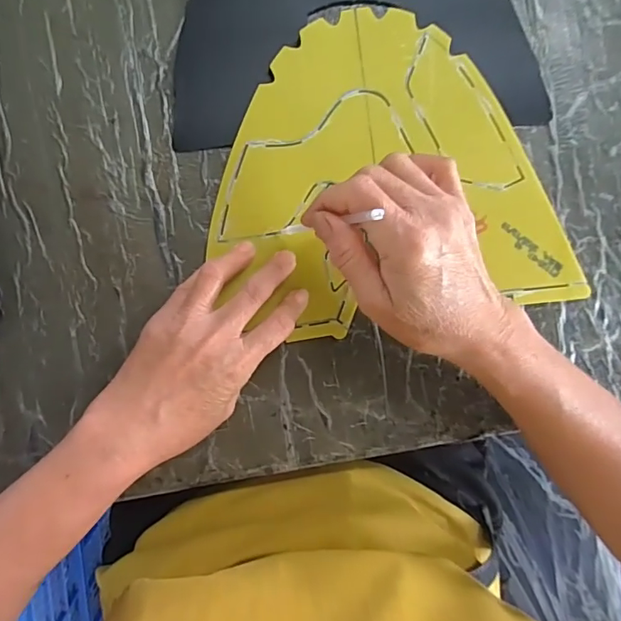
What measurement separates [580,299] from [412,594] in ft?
0.733

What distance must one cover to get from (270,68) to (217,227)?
0.114 meters

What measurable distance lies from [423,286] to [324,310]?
104 mm

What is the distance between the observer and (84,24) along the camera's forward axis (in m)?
0.309

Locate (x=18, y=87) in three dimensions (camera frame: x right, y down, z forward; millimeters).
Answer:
(-204, -156, 304)

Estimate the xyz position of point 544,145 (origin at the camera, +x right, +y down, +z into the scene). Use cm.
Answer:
(16.0, -11.7, 36.1)

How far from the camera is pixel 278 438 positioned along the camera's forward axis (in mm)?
341

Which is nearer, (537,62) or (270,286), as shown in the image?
(270,286)

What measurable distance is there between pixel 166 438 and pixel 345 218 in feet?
0.528

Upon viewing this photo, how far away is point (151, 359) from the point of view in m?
0.275

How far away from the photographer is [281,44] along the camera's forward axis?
322 mm

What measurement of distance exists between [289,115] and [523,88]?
0.544 ft

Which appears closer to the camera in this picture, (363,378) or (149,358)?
(149,358)

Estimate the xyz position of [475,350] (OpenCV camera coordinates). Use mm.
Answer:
(85, 21, 271)

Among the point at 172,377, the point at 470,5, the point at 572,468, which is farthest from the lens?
the point at 470,5

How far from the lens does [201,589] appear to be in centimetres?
27.1

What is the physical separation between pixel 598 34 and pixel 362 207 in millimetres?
246

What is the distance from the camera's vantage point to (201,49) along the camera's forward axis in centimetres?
31.9

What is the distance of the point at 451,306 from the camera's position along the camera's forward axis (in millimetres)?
258

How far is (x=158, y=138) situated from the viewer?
322mm

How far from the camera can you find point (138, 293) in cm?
32.4

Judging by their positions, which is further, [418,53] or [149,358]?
[418,53]

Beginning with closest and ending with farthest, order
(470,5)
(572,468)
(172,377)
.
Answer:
(172,377)
(572,468)
(470,5)
